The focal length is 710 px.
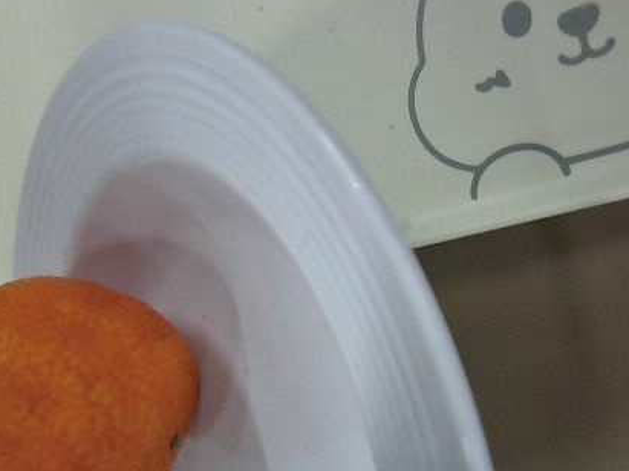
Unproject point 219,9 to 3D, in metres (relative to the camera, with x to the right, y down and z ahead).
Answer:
(-0.035, -0.084, 0.272)

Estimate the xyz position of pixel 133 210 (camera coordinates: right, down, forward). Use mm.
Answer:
(-48, -7, 192)

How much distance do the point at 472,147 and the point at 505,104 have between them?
0.02 metres

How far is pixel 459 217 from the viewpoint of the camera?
0.23 metres

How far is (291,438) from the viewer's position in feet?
0.59

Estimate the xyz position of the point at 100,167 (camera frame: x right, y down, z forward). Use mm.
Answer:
(-56, -18, 189)

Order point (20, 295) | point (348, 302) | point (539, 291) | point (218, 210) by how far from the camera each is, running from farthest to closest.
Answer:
point (539, 291) > point (20, 295) > point (218, 210) > point (348, 302)

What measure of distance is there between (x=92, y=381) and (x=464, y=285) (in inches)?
4.71

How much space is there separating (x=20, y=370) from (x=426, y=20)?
0.516ft

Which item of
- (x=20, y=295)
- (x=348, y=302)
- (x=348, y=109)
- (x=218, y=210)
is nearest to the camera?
(x=348, y=302)

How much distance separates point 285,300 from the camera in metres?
0.17

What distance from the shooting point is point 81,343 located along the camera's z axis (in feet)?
0.60

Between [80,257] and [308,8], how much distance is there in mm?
115

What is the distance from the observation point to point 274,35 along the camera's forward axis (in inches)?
10.21

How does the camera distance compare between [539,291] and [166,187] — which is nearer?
[166,187]

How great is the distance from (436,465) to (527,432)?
0.413 ft

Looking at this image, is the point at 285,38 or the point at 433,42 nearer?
the point at 433,42

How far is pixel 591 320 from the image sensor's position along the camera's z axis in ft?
0.69

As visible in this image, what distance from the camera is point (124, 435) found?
0.18m

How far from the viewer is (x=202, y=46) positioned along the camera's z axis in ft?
0.46

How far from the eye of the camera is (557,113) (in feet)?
0.68

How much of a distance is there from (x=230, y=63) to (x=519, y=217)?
0.12 metres

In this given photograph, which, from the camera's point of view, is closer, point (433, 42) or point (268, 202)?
point (268, 202)
